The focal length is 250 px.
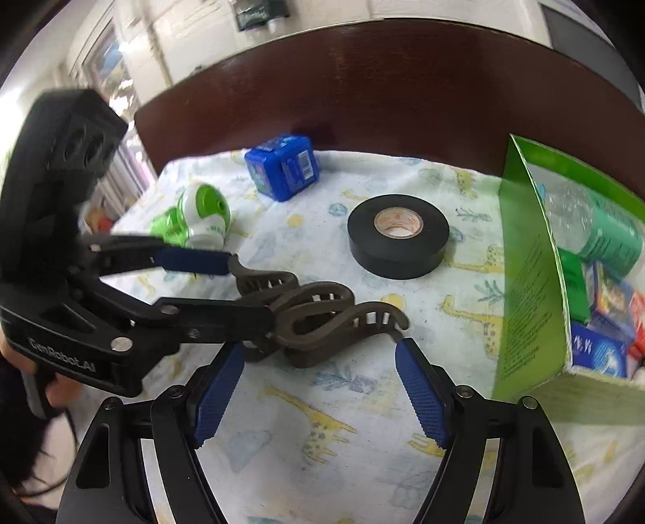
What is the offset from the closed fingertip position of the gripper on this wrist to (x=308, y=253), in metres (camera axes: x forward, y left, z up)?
(0.061, 0.011, 0.054)

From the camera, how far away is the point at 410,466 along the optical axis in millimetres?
88

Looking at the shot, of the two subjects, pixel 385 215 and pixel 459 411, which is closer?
pixel 459 411

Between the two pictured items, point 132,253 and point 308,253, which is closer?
point 132,253

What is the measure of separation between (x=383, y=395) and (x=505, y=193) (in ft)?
0.65

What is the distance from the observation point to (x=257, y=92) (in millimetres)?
221

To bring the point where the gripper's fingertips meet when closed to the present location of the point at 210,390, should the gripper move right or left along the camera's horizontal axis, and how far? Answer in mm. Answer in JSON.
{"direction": "left", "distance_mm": 39}

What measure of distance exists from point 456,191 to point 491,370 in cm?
16.8

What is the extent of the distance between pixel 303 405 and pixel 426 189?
0.675 feet

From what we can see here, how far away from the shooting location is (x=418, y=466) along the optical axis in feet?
0.29

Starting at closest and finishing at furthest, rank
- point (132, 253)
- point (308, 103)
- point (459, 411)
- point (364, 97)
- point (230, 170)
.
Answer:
point (459, 411) → point (132, 253) → point (364, 97) → point (308, 103) → point (230, 170)

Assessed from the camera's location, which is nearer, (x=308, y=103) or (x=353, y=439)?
(x=353, y=439)

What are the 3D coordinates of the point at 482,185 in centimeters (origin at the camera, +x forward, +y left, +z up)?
(19.2, -15.6, 8.7)

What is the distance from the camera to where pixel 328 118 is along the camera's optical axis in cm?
22.0

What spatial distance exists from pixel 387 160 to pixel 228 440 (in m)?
0.26

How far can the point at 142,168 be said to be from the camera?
163.9 centimetres

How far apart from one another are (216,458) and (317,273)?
0.459 feet

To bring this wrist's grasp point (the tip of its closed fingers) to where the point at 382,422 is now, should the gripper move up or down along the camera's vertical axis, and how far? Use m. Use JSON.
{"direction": "down", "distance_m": 0.037}

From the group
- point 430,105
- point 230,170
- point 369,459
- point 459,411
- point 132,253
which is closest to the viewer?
point 459,411

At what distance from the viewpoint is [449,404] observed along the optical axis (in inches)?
2.61

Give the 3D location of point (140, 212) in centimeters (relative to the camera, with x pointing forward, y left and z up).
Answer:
(33.9, 31.5, 11.0)

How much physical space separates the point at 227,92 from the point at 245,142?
0.07m

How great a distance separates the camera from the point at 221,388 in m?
0.08

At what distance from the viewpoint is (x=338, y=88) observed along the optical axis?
189 mm

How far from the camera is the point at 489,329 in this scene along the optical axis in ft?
0.41

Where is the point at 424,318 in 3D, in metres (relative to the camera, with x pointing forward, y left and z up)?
(0.139, -0.062, -0.026)

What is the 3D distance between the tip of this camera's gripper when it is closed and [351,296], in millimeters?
30
